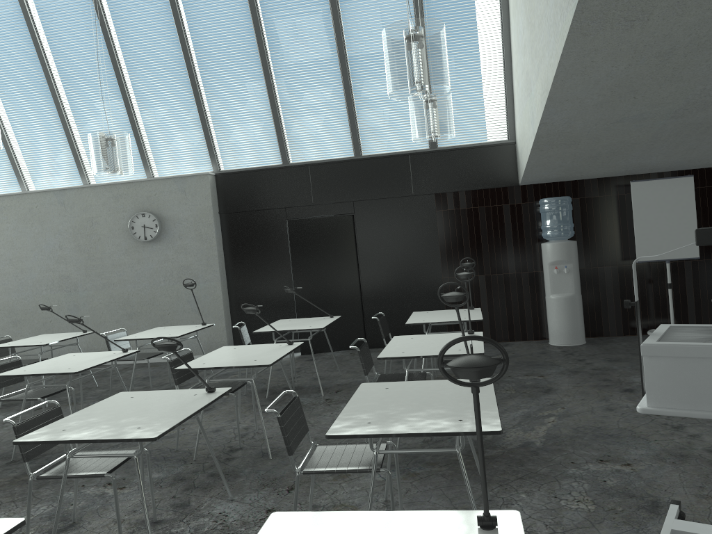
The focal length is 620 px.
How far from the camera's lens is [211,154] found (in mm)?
8379

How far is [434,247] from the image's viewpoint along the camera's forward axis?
316 inches

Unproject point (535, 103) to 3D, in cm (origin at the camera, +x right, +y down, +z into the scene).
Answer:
(164, -148, 562)

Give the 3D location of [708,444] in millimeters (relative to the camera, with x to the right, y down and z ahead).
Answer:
(2182, 1101, 3820)

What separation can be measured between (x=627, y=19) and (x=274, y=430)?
379 cm

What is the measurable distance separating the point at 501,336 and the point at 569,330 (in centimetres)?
91

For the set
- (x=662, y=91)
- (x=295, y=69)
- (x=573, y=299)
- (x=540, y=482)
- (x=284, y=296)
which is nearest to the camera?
(x=540, y=482)

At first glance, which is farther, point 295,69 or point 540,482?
point 295,69

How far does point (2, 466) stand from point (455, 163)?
5851mm

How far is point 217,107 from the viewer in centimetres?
814

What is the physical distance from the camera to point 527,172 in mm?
7148

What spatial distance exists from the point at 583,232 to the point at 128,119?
6170mm

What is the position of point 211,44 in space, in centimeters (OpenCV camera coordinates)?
(-185, -284, 787)

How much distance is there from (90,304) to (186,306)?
1453mm

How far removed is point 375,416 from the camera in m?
2.71

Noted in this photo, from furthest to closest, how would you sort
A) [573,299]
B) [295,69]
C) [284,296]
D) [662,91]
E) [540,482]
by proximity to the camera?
[284,296]
[295,69]
[573,299]
[662,91]
[540,482]

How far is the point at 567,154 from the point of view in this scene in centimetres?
652

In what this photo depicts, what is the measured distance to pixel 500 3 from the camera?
23.7 ft

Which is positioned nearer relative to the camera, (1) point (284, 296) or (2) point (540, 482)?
(2) point (540, 482)

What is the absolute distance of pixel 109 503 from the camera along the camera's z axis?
12.1ft

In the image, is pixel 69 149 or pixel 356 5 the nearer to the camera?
pixel 356 5

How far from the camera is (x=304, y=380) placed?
6.61 m

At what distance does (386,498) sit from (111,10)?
7.17m
